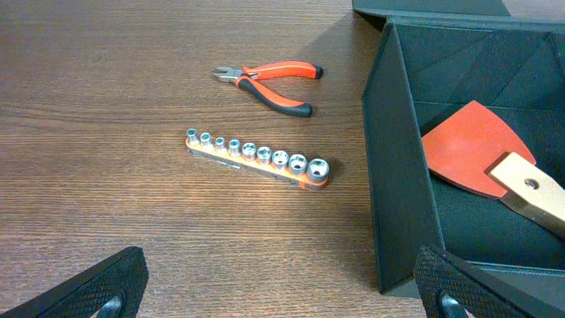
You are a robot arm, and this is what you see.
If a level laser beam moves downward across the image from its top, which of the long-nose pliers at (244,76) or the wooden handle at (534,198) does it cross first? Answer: The long-nose pliers
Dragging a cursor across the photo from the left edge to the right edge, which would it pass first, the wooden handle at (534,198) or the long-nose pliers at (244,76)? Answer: The long-nose pliers
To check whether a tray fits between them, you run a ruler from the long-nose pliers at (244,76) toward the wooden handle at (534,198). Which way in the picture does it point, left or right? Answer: Right
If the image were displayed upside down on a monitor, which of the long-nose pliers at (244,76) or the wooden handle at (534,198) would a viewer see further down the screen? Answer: The long-nose pliers
